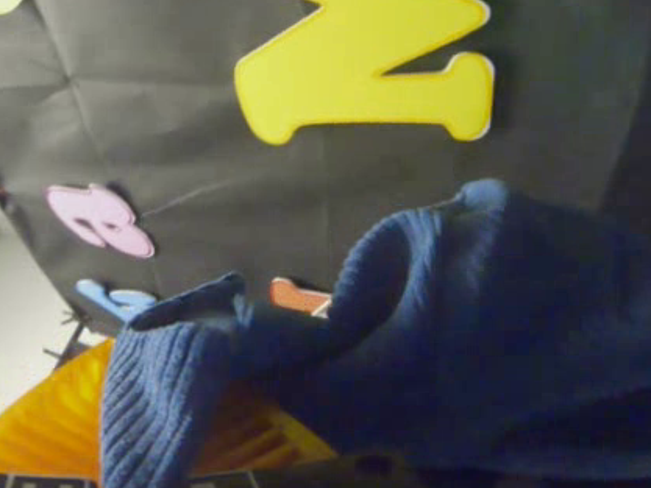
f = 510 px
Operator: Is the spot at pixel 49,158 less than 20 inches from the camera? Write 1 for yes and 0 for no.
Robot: 0
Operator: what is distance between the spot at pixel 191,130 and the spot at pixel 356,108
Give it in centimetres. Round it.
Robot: 23
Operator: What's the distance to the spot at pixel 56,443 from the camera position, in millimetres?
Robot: 81
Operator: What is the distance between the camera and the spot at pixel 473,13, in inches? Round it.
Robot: 17
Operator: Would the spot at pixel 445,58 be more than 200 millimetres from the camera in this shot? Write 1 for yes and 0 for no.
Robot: 1
